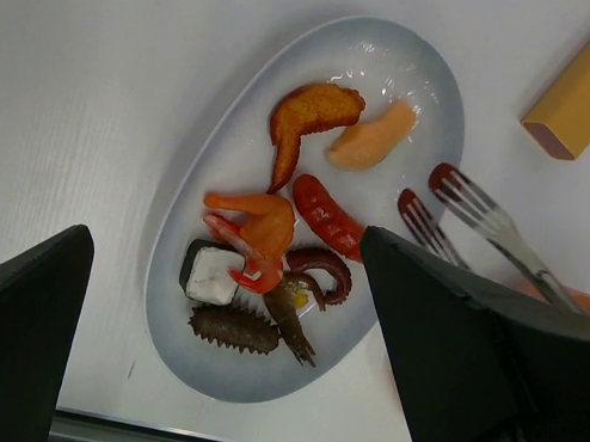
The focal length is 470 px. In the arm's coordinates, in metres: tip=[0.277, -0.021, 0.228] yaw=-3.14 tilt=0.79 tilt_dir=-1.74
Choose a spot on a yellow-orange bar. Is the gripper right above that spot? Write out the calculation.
Yellow-orange bar: at (577, 106)
Where the gripper would land: (187, 180)
Error right in the picture ≈ 0.324 m
Error up in the picture ≈ 0.061 m
Picture right, in the arm's axes = (cos(yaw), sin(yaw)) = (cos(-3.14), sin(-3.14)) = (-1.000, -0.002)
Picture up, in the arm's axes = (-sin(yaw), cos(yaw)) = (0.002, -1.000)
Move = error right × picture right + error up × picture up = 0.324 × (-1.000, -0.002) + 0.061 × (0.002, -1.000) = (-0.324, -0.062) m
Target = tip + move = (0.277, -0.021) + (-0.324, -0.062) = (-0.047, -0.083) m
Distance to move = √((-0.324)² + (-0.062)²) = 0.330 m
Lined up (within 0.02 m)? 0.330 ≥ 0.02, so no
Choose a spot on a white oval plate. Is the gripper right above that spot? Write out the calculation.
White oval plate: at (375, 56)
Where the gripper would land: (187, 180)
Error right in the picture ≈ 0.143 m
Error up in the picture ≈ 0.095 m
Picture right, in the arm's axes = (cos(yaw), sin(yaw)) = (cos(-3.14), sin(-3.14)) = (-1.000, -0.002)
Picture up, in the arm's axes = (-sin(yaw), cos(yaw)) = (0.002, -1.000)
Move = error right × picture right + error up × picture up = 0.143 × (-1.000, -0.002) + 0.095 × (0.002, -1.000) = (-0.143, -0.095) m
Target = tip + move = (0.277, -0.021) + (-0.143, -0.095) = (0.134, -0.116) m
Distance to move = √((-0.143)² + (-0.095)²) = 0.172 m
Lined up (within 0.02 m)? 0.172 ≥ 0.02, so no
